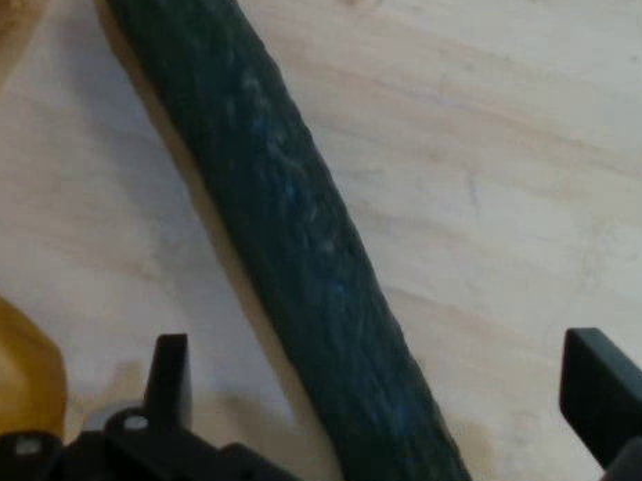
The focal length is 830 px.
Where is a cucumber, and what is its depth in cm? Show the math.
Location: (208, 65)
Opposite edges: (228, 233), (332, 181)
Size in pixels = sqrt((332 - 228)^2 + (233 - 181)^2) = 116 px
Physical size ≈ 3.6 cm
Depth = focal length * physical size / size in pixels = 830 * 3.6 / 116 = 25.8 cm
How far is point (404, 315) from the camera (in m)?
0.278
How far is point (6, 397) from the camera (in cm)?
22.5
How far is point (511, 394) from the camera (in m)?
0.272
